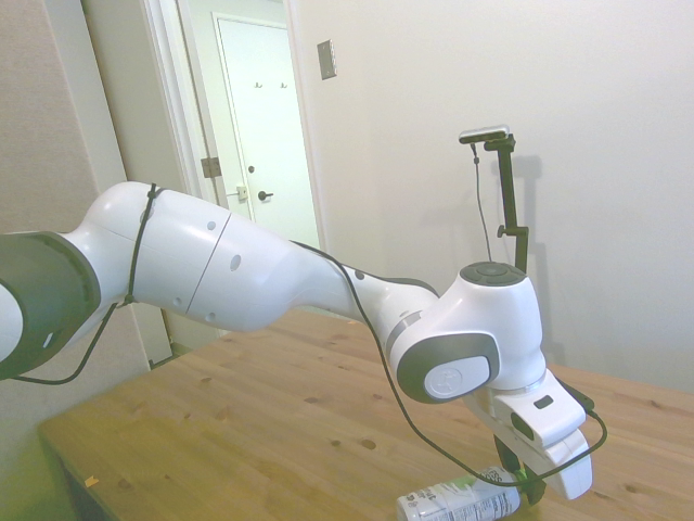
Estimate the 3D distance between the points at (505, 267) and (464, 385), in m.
0.132
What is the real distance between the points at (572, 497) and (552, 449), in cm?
6.0
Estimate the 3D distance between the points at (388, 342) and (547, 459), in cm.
21.6
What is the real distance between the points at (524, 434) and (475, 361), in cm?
12.1
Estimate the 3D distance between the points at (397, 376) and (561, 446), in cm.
18.6
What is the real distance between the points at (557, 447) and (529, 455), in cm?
6.5
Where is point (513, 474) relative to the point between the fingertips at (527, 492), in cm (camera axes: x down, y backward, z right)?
-1.8, -1.1, -1.5
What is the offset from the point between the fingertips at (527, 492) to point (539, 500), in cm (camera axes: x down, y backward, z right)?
-0.8, 3.5, 0.1
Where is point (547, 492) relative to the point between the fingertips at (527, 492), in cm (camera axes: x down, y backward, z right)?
-2.0, 3.7, 0.9
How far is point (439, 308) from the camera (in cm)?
45.5
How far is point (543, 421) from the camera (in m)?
0.449
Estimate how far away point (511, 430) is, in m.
0.525
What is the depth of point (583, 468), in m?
0.452
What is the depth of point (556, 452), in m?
0.446
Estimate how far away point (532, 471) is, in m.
0.527
